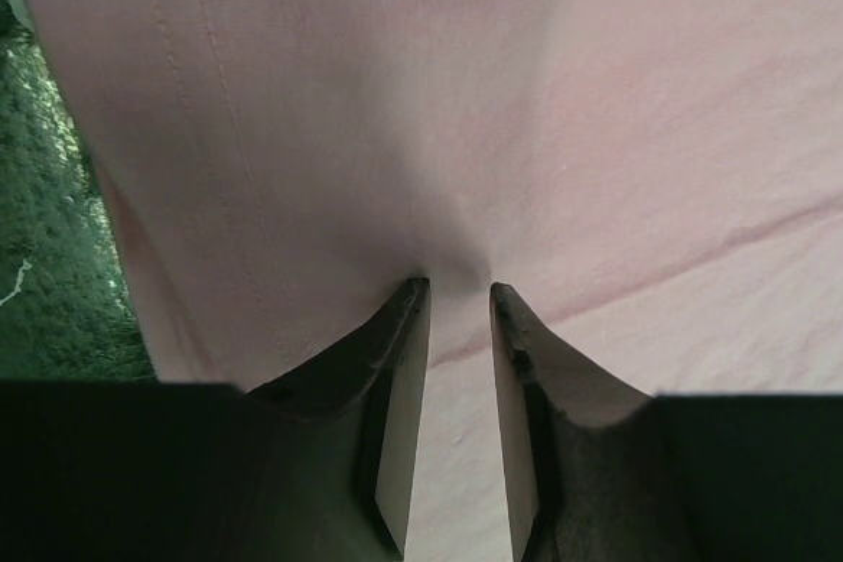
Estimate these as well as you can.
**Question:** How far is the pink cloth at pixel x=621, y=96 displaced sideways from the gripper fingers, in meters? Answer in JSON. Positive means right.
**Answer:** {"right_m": 0.043}

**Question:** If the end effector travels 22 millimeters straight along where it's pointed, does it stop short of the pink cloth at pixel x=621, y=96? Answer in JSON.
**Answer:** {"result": true}

